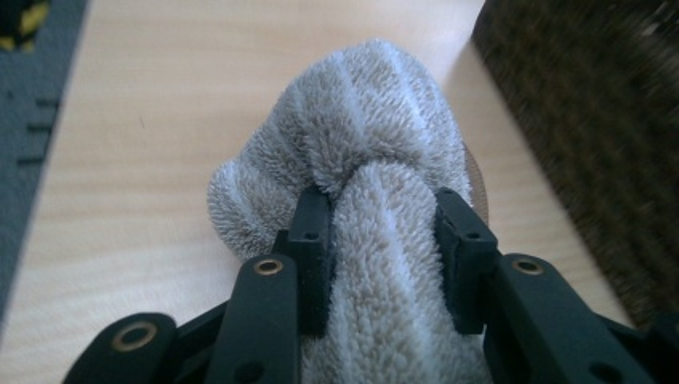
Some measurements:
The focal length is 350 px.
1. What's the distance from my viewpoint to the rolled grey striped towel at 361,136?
9.4 cm
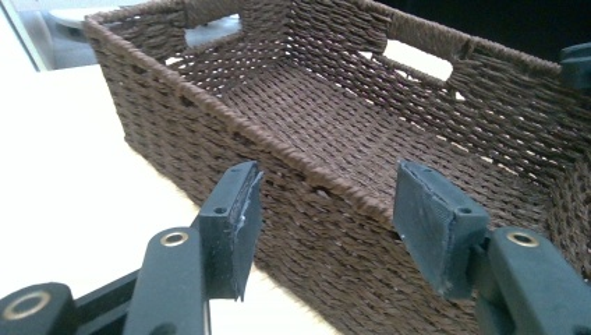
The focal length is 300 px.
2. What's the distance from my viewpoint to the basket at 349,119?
36.2 cm
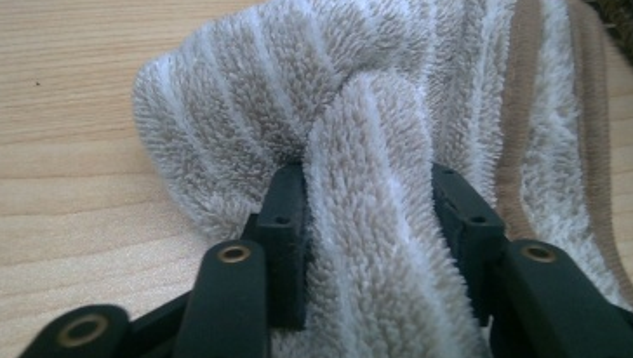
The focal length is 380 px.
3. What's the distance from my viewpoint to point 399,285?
7.2 cm
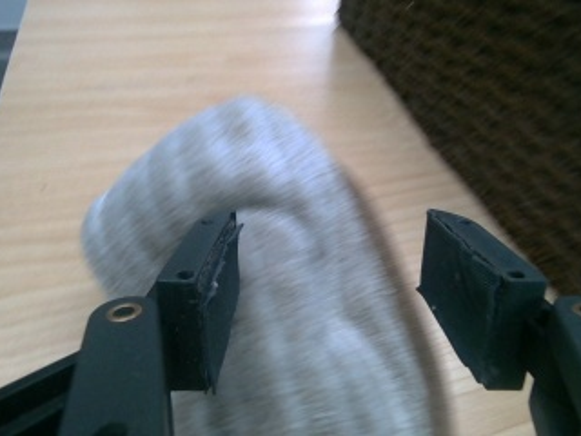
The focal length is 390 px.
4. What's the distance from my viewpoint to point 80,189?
21.8 cm
